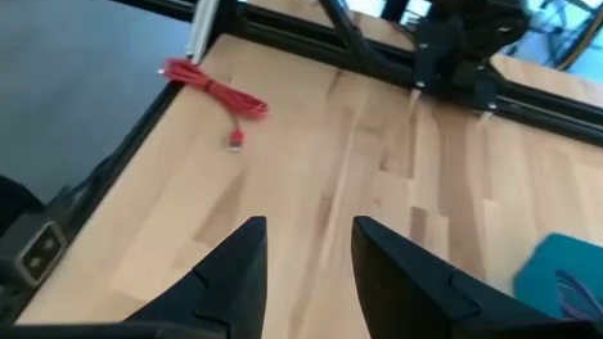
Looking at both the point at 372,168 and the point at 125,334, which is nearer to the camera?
the point at 125,334

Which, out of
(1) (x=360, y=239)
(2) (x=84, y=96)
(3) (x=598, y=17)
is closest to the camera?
(1) (x=360, y=239)

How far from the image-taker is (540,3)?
291.2cm

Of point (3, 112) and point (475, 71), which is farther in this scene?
point (3, 112)

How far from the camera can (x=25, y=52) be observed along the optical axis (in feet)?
5.61

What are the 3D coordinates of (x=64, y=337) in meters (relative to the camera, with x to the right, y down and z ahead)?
(-0.020, 0.014, 0.034)

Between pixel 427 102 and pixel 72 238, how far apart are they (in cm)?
49.6

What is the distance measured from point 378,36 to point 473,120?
0.710ft

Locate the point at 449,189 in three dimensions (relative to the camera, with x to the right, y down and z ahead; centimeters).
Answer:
(17.8, 2.4, 51.8)

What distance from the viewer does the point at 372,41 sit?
664 mm

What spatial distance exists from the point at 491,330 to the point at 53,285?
38.7 cm

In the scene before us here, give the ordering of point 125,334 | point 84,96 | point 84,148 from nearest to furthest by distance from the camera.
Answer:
point 125,334 < point 84,148 < point 84,96

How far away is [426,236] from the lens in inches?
18.29

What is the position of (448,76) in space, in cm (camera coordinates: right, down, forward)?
(21.4, -13.7, 62.1)

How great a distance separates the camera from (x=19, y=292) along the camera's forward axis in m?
0.33

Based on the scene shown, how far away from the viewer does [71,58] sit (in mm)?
1744

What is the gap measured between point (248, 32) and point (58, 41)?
62.63 inches

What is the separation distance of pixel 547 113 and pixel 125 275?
24.33 inches

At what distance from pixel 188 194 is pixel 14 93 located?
5.037 ft

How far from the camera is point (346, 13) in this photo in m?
0.58

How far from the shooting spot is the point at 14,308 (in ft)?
1.06

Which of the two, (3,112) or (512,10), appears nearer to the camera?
(512,10)

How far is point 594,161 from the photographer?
0.61 metres
